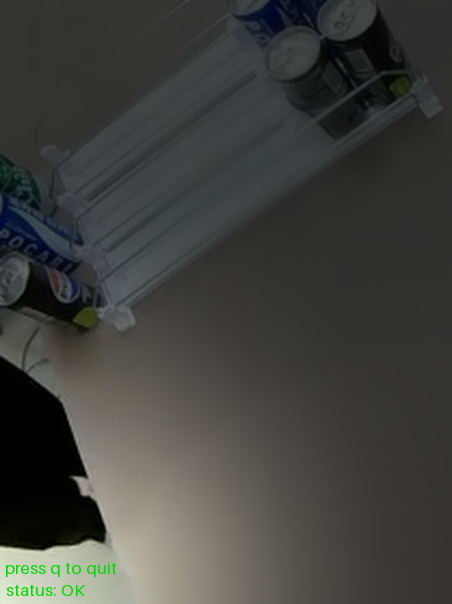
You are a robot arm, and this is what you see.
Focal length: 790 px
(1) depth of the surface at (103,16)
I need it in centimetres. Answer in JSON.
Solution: {"estimate_cm": 94.3}
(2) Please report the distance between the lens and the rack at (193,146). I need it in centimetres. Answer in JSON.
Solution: {"estimate_cm": 79.7}
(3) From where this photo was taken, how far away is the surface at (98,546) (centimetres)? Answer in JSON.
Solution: {"estimate_cm": 177.1}
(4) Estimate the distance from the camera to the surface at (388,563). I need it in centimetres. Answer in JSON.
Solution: {"estimate_cm": 59.3}
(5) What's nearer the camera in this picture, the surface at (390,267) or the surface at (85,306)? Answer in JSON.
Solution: {"estimate": "surface at (390,267)"}
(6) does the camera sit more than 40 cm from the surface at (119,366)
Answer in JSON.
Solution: {"estimate": true}
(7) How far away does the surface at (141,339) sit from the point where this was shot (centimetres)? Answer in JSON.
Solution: {"estimate_cm": 76.4}
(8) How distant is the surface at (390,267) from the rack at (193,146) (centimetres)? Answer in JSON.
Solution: {"estimate_cm": 25.6}
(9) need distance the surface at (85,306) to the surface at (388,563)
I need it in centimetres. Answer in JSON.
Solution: {"estimate_cm": 38.5}
